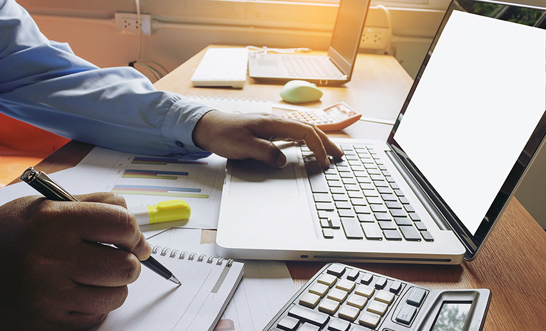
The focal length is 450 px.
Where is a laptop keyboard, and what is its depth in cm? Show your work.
Location: (361, 198)
Edge pixels: (300, 146), (433, 240)
Apparent span = √((433 - 300)² + (240 - 146)²) = 163 px
Physical span ≈ 17.2 cm
Distance = focal length × physical span / apparent span = 450 × 17.2 / 163 = 47.5 cm
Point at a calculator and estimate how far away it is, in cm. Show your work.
Location: (328, 117)
Edge pixels: (282, 116), (361, 115)
Apparent span = √((361 - 282)² + (116 - 115)²) = 79 px
Physical span ≈ 12.5 cm
Distance = focal length × physical span / apparent span = 450 × 12.5 / 79 = 71.2 cm
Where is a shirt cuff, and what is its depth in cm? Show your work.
Location: (183, 126)
Edge pixels: (182, 153), (184, 98)
Apparent span = √((184 - 182)² + (153 - 98)²) = 55 px
Physical span ≈ 7.3 cm
Distance = focal length × physical span / apparent span = 450 × 7.3 / 55 = 59.7 cm
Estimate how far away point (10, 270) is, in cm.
33.4
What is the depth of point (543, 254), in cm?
43.7
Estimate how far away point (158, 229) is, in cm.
44.3
